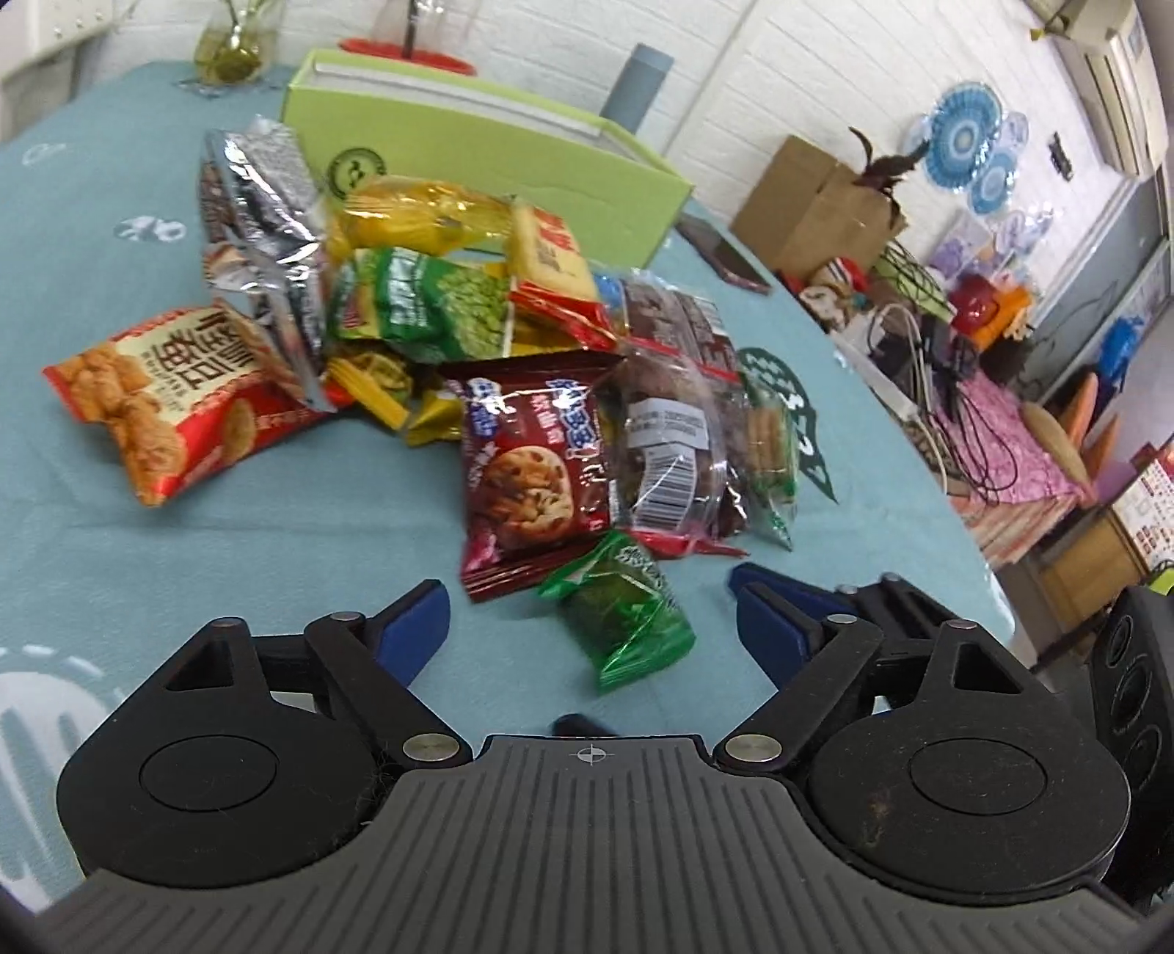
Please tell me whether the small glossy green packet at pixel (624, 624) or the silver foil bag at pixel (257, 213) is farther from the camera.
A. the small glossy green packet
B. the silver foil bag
A.
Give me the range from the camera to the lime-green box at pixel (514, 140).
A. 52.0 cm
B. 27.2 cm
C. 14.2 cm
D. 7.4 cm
B.
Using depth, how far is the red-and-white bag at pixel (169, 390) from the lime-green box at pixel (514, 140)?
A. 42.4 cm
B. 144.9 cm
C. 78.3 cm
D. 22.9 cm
D.
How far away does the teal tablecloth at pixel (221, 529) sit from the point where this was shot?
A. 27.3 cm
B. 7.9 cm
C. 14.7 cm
C.
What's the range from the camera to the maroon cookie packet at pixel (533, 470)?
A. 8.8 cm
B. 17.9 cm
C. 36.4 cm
B.
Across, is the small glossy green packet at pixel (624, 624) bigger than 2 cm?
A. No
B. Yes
B.
